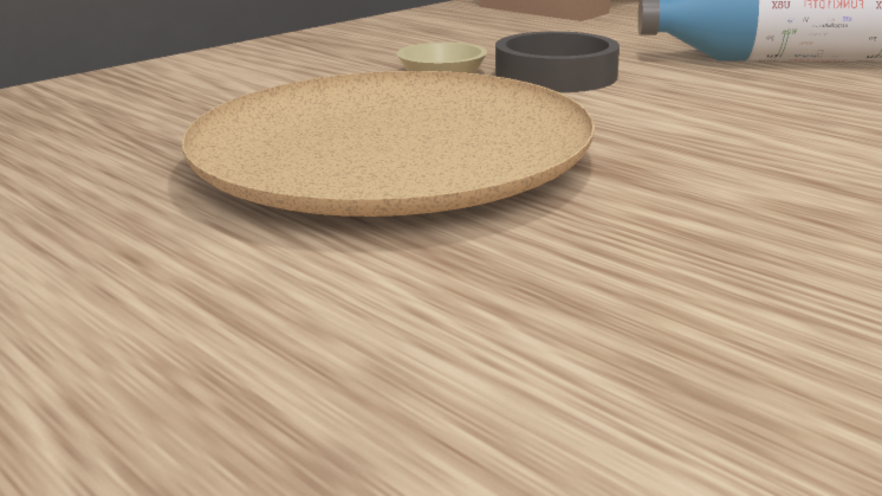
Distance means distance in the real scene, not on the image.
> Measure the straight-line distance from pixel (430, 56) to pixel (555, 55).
3.8 inches.
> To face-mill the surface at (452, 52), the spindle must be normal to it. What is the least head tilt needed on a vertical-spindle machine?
60 degrees.
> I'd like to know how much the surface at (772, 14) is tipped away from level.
78 degrees.
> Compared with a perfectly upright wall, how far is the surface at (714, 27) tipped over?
6 degrees.
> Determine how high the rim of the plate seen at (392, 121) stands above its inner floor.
0.7 inches.
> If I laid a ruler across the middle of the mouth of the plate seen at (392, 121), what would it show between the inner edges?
8.5 inches.
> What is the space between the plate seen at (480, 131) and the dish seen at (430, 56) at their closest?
1.5 inches.
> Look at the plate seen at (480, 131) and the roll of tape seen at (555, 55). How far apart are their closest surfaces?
1.9 inches.
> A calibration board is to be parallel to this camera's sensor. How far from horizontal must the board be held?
64 degrees.
